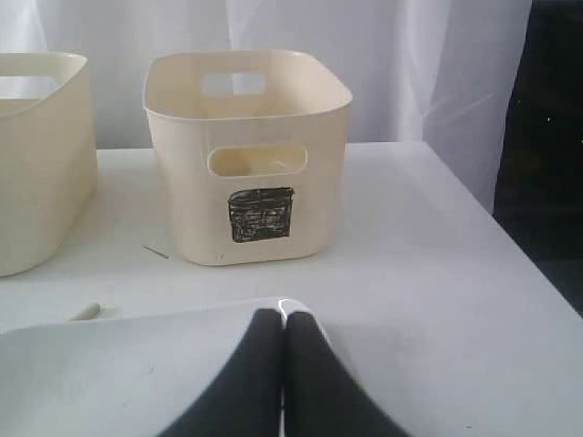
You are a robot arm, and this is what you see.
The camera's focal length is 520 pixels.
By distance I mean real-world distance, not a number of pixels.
distance from the point at [80, 135] to the point at [302, 110]: 23.9 cm
distance from the point at [338, 58] to the point at [567, 21]: 71.2 cm
distance from the point at [140, 186] to the point at [201, 266]: 19.4 cm
